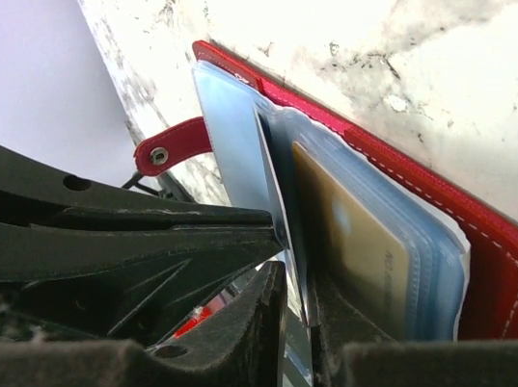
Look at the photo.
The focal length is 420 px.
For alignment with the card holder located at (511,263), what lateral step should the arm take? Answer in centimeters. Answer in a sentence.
The side-to-side move that centers the gripper on the card holder located at (511,263) is 4.1 centimeters right.
